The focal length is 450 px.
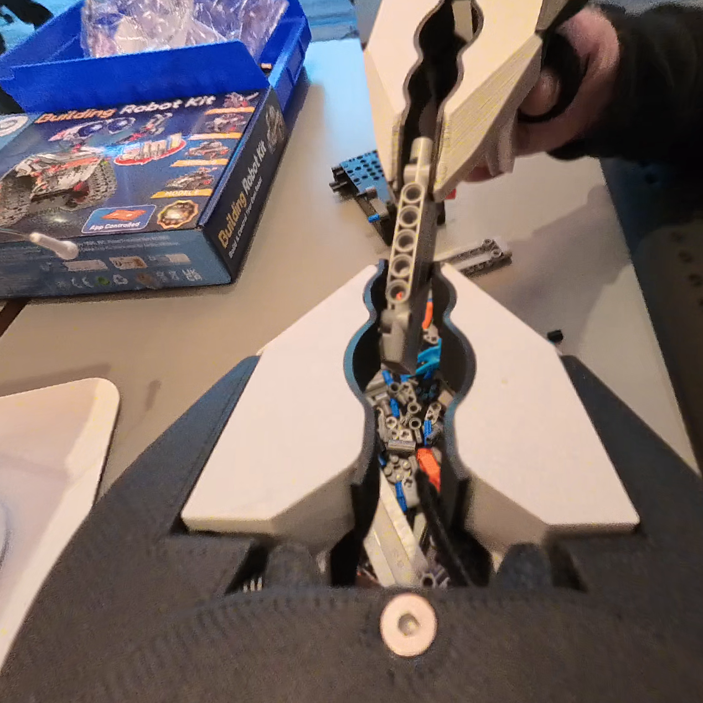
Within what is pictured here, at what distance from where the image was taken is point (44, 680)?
0.057 metres

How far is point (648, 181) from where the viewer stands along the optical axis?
0.320 metres

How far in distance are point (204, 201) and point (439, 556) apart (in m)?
0.295

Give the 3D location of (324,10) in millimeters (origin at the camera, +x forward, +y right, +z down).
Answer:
(2611, -146, -2095)

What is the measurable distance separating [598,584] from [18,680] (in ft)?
0.219

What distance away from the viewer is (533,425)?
7.6 centimetres

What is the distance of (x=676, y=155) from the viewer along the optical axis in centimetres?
27.8

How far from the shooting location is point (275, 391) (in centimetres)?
8.9

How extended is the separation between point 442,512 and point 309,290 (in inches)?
7.84

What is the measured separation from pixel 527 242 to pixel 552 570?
0.323 metres

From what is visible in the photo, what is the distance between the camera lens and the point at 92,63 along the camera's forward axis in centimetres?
46.5

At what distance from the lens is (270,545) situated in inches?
2.62

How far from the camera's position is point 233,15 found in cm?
52.6

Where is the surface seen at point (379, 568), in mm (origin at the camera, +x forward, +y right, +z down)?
(223, 16, 102)

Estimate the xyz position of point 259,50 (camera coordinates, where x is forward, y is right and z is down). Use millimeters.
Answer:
(531, -106, -366)

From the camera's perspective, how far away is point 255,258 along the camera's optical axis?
394 mm
